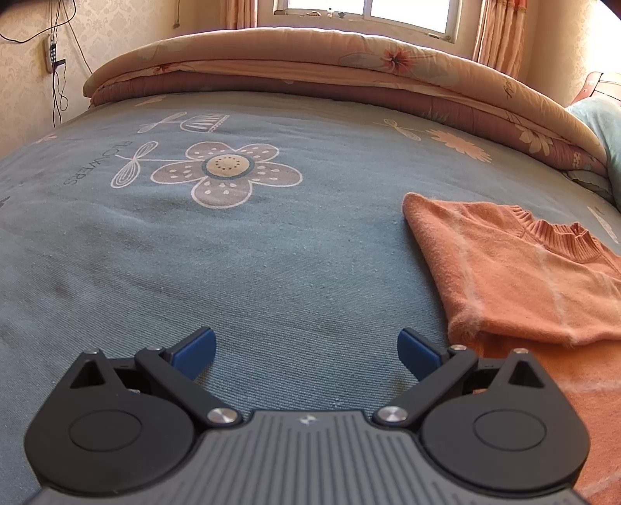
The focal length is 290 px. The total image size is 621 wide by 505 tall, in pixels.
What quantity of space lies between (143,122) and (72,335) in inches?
19.28

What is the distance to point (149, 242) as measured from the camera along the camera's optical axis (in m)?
0.21

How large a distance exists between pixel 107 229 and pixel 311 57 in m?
0.66

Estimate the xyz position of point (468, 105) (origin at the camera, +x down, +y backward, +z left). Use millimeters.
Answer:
(-423, -611, -436)

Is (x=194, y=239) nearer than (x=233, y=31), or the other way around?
(x=194, y=239)

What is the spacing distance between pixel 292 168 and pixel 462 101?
0.61m

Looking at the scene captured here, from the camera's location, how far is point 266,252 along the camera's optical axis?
0.21 m

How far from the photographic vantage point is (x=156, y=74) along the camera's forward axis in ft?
2.13

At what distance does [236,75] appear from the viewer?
0.66 metres

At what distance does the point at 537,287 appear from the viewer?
0.652 feet

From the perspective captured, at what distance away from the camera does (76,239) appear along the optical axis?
202mm

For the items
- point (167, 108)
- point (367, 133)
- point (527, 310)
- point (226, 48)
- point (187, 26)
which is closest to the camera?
point (527, 310)

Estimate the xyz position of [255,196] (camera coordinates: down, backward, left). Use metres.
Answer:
(-0.064, -0.274, 0.051)

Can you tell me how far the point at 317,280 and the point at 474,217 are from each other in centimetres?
20.4

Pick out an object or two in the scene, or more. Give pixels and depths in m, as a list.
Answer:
- rolled floral quilt [329,66]: 0.622 m
- blue sheet [233,271]: 0.197 m
- sweater [516,280]: 0.201 m

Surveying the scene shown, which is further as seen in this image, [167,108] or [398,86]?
[398,86]

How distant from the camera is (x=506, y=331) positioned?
0.15 m

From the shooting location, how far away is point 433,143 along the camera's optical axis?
47.1cm
